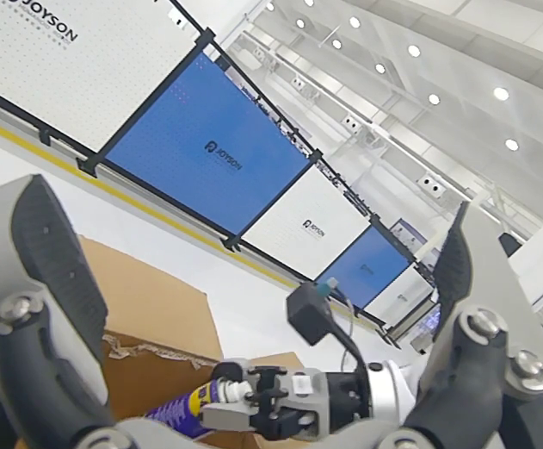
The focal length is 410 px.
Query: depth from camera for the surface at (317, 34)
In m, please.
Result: 9.71
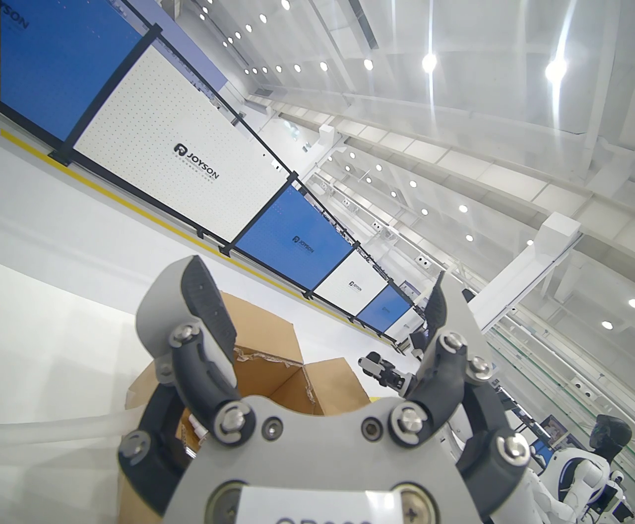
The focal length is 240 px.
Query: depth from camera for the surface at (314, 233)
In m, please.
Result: 3.09
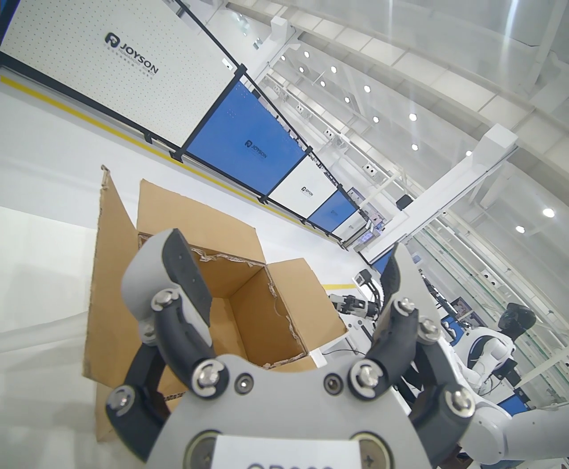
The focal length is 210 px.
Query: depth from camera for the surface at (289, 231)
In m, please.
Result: 3.69
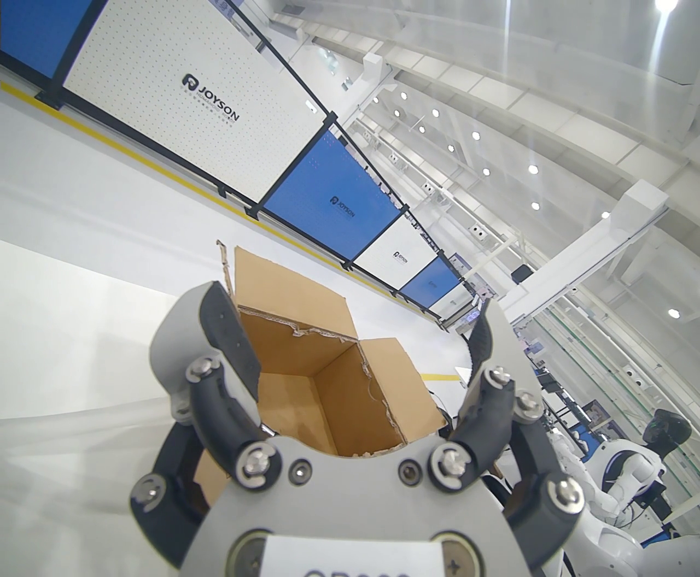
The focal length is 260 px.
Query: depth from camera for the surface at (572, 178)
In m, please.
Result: 6.63
